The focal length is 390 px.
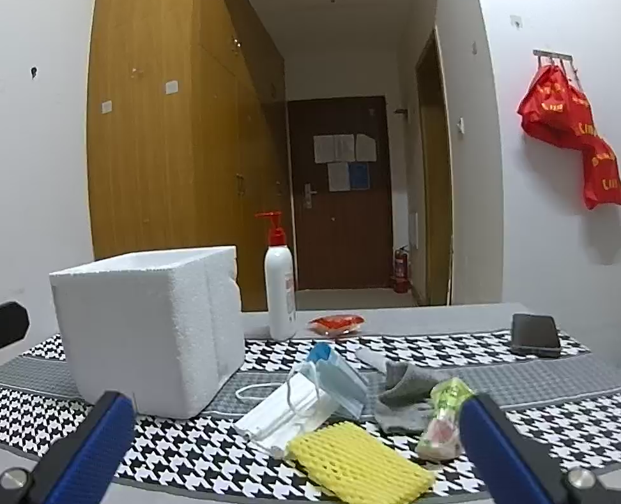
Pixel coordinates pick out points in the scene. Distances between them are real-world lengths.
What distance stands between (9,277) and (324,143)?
11.201 feet

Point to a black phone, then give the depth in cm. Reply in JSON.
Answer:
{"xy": [535, 335], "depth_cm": 51.6}

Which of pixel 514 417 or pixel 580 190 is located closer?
pixel 514 417

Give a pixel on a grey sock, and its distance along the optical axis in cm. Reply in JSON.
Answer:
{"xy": [401, 391], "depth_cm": 36.2}

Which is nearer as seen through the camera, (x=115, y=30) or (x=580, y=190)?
(x=580, y=190)

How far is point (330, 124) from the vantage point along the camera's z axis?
4.044m

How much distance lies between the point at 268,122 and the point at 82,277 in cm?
303.0

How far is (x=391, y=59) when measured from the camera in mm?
3855

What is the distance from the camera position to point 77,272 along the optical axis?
1.203 ft

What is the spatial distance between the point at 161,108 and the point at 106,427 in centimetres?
179.7

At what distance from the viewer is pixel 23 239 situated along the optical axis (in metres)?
1.259

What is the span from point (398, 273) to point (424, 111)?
5.731 feet

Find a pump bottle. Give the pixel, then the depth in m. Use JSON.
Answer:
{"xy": [280, 289], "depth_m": 0.598}

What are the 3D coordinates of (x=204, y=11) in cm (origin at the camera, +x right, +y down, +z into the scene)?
(-52.7, -125.9, 169.5)

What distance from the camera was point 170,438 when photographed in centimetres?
33.4

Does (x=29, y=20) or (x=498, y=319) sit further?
(x=29, y=20)

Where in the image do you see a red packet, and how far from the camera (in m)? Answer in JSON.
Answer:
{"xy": [337, 324], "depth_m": 0.611}

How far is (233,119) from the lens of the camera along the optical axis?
2.206 m

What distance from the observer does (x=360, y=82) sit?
12.938 feet

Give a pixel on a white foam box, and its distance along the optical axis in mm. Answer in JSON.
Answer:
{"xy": [152, 330], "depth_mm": 355}

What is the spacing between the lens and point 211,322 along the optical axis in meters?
0.423

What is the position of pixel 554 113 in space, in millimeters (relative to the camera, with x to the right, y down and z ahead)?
(921, -540, 1210)

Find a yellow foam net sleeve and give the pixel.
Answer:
(360,471)
